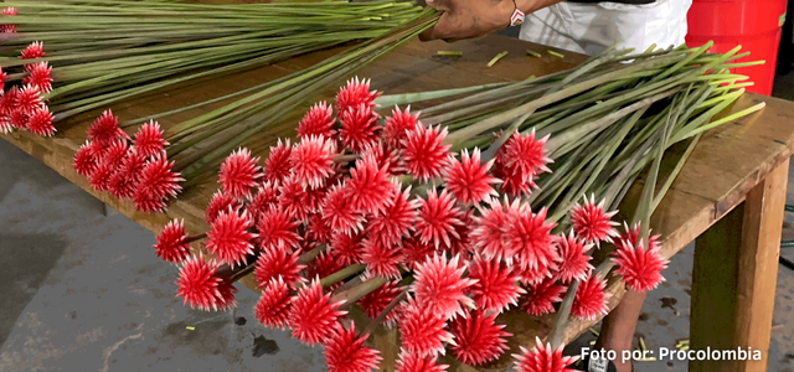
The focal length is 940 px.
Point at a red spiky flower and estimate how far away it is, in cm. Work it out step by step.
Location: (442, 285)
Opposite edges: (422, 263), (464, 314)
Apparent size = √((464 − 422)² + (314 − 263)²) = 66 px
Physical size ≈ 7.2 cm
Distance = focal length × physical size / apparent size = 940 × 7.2 / 66 = 102.5 cm
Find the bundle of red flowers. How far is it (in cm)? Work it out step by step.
Location: (128, 164)
Opposite edges: (88, 135), (175, 196)
Apparent size = √((175 − 88)² + (196 − 135)²) = 106 px
Physical size ≈ 16.6 cm
Distance = focal length × physical size / apparent size = 940 × 16.6 / 106 = 147.2 cm
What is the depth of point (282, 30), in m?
1.977
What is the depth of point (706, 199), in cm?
138.9
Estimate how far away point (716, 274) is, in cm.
184.0
